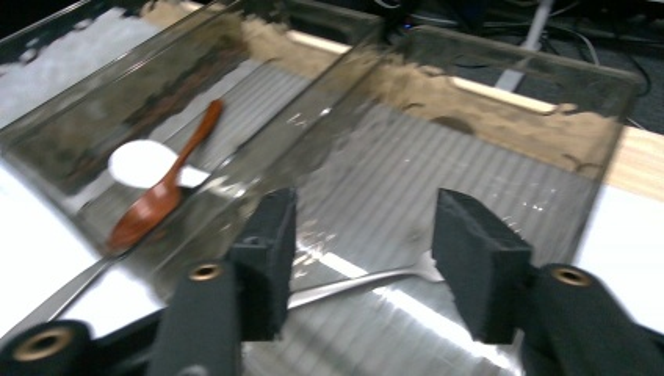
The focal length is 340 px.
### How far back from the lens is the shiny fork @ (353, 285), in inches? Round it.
approximately 9in

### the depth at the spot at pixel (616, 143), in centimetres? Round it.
approximately 18cm

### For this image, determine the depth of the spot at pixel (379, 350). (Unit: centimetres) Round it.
approximately 20cm

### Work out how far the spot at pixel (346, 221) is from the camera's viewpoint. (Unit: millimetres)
approximately 254mm

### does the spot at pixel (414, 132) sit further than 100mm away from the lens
yes

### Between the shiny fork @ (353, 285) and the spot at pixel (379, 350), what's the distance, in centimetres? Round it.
approximately 4cm

